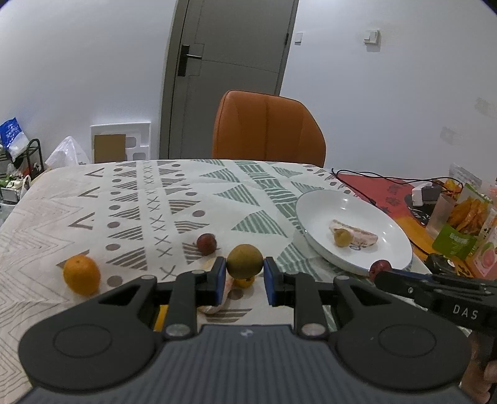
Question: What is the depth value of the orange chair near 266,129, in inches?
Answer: 32.6 inches

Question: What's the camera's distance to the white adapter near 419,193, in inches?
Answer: 21.3 inches

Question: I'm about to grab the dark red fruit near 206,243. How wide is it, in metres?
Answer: 0.025 metres

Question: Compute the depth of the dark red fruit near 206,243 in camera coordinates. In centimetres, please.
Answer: 26.8 centimetres

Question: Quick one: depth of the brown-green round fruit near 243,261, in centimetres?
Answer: 13.9 centimetres

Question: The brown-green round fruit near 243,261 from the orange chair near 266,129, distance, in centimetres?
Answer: 76.5 centimetres

